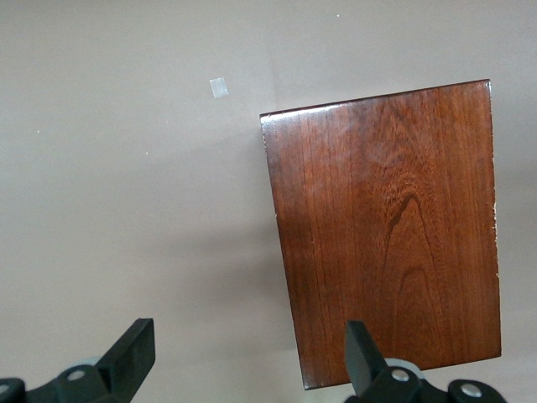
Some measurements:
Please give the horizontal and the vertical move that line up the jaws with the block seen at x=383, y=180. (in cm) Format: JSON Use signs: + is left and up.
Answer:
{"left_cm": -13.6, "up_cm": 7.2}
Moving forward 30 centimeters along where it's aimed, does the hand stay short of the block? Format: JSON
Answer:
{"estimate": false}
